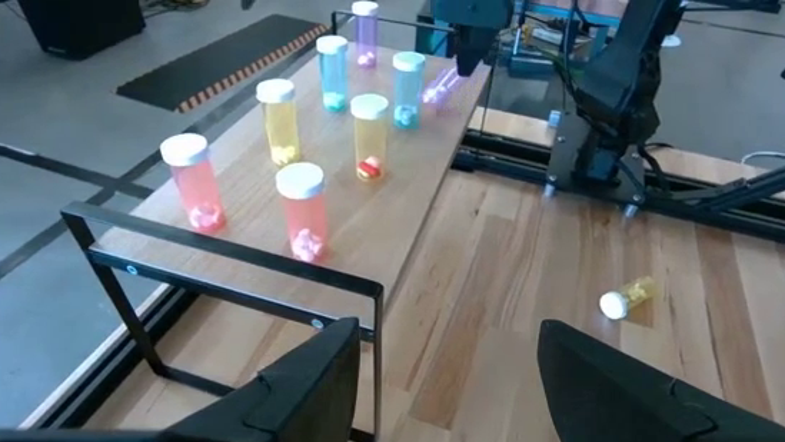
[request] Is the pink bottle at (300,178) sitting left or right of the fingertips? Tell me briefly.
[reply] Left, that's it.
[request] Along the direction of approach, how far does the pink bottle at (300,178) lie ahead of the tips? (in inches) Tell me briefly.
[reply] 6 inches from the fingertips.
